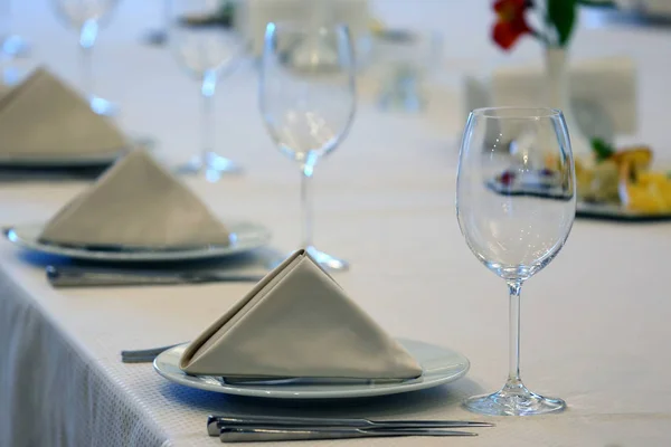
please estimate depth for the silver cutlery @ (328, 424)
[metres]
1.26
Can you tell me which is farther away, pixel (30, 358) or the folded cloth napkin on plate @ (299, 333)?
pixel (30, 358)
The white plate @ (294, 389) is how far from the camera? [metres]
1.29
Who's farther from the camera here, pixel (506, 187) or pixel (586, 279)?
pixel (586, 279)
